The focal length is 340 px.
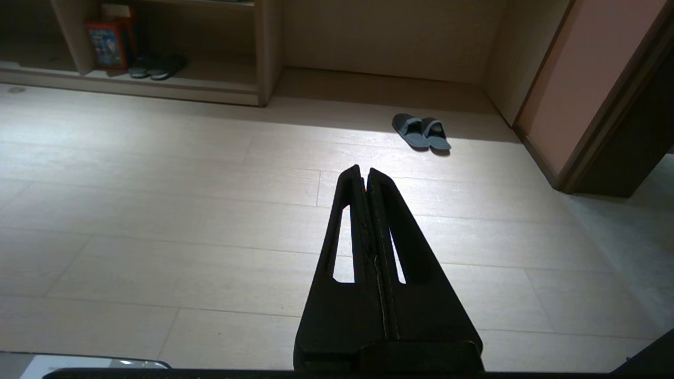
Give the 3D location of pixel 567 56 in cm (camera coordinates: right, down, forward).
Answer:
(87.0, -50.9, 128.9)

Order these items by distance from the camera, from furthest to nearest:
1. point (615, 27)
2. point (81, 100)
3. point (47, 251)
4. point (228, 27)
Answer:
point (228, 27)
point (81, 100)
point (615, 27)
point (47, 251)

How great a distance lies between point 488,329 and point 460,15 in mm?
1624

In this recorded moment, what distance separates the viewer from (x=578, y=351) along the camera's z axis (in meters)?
0.796

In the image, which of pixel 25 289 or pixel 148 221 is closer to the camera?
pixel 25 289

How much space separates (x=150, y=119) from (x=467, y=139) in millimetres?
1365

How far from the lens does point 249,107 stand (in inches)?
61.50

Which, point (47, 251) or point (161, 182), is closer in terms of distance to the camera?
point (47, 251)

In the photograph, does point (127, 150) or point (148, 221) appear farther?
point (127, 150)

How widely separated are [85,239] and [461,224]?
3.605 feet

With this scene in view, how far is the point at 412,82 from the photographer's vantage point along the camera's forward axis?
1944 millimetres

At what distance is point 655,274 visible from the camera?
1011 mm

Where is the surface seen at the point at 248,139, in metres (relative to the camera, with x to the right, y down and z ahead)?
(-0.364, -0.204, 1.365)

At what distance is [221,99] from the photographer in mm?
1555

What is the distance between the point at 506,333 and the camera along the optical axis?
0.814m

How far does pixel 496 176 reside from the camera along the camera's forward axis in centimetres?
131.8

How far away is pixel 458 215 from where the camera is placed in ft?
3.715

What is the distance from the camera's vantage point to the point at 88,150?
1.218 metres

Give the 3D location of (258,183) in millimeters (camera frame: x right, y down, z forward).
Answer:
(-276, -23, 1166)

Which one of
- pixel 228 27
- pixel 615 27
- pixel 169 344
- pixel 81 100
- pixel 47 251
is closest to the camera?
pixel 169 344

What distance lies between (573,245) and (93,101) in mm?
1946

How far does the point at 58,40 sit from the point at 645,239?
9.026ft

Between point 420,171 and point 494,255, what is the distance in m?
0.426
